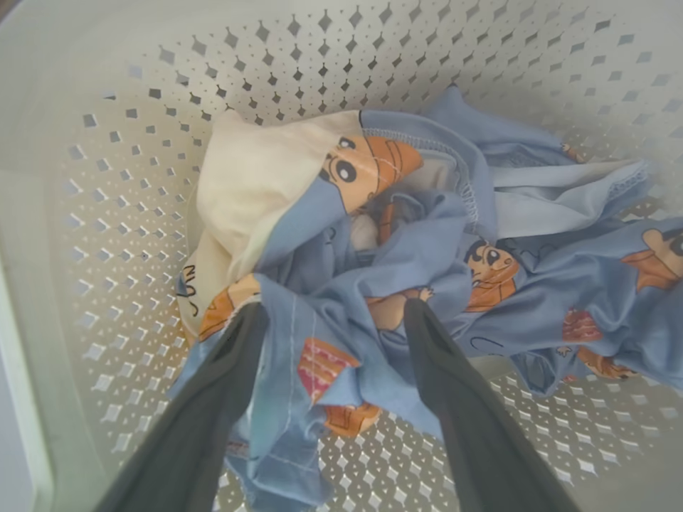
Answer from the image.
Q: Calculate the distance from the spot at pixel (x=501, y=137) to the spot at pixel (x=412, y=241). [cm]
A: Straight line: 7.3 cm.
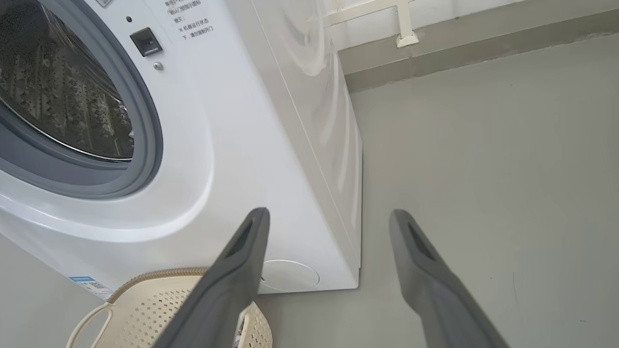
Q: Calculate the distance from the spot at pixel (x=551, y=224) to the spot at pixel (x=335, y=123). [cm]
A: Straight line: 38.3 cm.
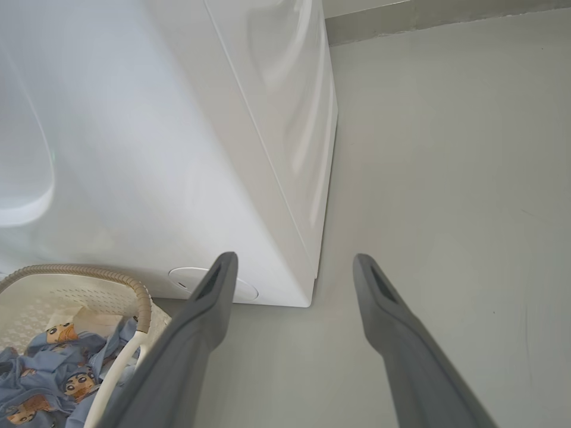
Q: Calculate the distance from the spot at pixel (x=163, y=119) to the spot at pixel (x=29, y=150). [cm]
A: Straight line: 14.4 cm.
